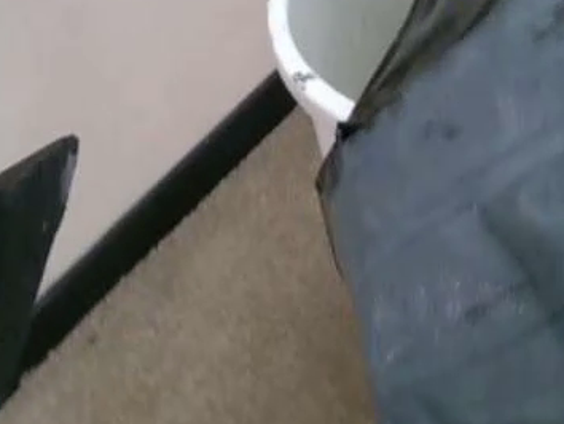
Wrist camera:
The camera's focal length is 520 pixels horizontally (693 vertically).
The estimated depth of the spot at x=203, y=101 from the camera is 594mm.
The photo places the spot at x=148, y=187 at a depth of 579mm.
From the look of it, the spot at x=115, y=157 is 540mm from the camera.
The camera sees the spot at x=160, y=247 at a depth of 596mm.
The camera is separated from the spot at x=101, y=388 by 507mm.
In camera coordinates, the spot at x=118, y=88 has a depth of 519mm.
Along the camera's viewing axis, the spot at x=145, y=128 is 555mm out.
